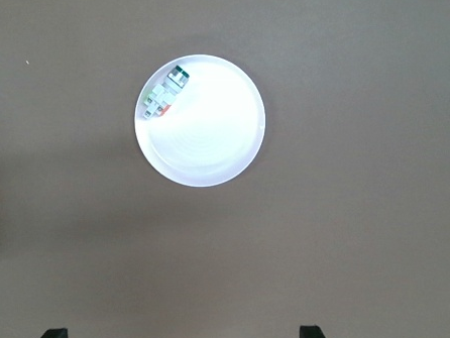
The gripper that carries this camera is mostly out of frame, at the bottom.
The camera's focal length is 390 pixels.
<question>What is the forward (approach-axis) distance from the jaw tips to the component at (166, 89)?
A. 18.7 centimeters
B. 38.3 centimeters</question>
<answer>B</answer>
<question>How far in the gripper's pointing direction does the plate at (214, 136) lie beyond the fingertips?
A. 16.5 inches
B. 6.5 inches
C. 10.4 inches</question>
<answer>A</answer>
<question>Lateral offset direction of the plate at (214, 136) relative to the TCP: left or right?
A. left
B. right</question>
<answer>B</answer>
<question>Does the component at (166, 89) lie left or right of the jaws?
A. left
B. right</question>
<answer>A</answer>
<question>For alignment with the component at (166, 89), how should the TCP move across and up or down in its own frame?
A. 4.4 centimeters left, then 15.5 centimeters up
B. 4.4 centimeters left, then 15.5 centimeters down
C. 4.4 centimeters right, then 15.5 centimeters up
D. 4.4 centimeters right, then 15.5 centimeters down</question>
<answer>A</answer>
